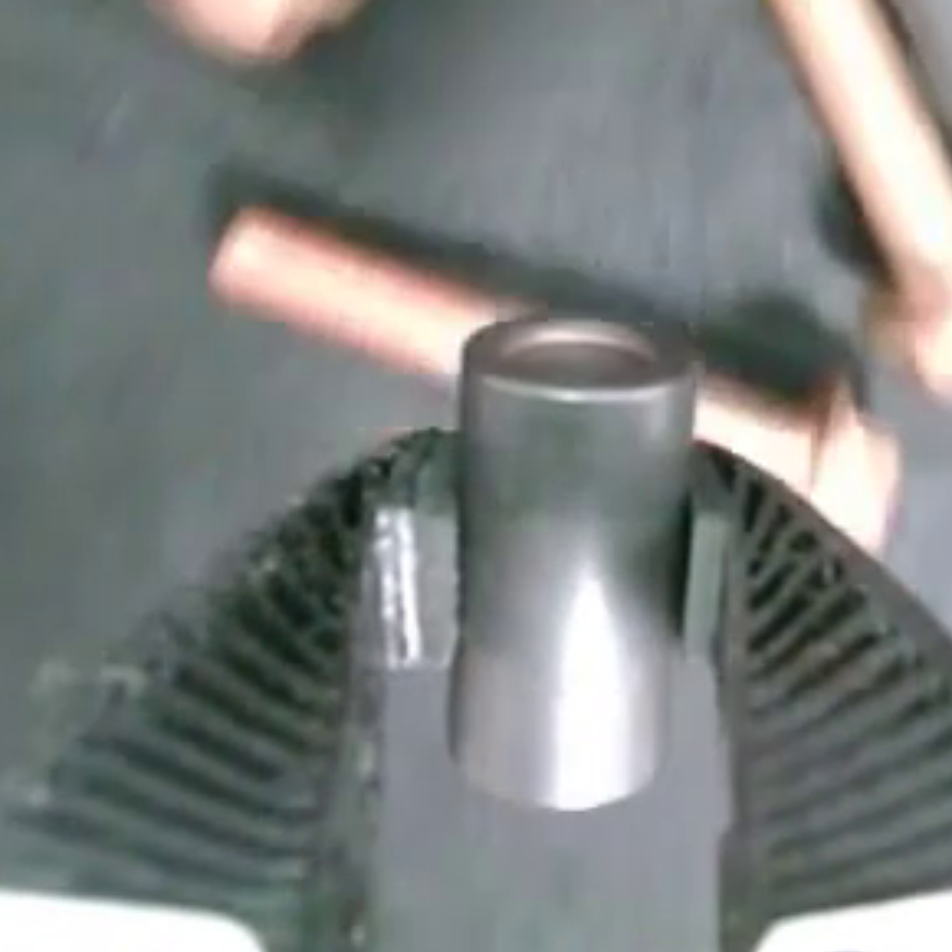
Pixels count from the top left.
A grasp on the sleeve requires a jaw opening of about two centimetres.
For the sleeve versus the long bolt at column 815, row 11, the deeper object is the long bolt.
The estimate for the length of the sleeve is four centimetres.
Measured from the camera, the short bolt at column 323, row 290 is seventeen centimetres away.
